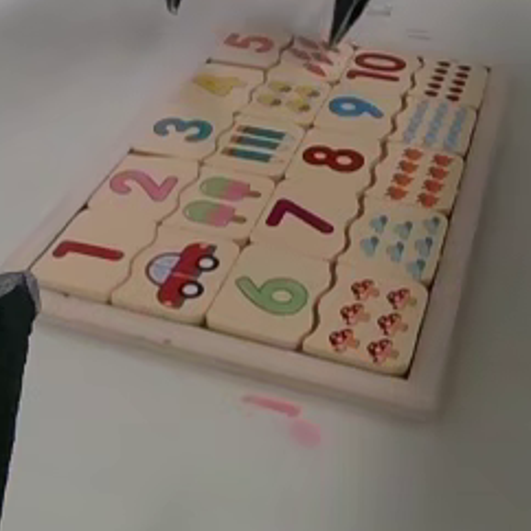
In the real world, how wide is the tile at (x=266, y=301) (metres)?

0.025 metres

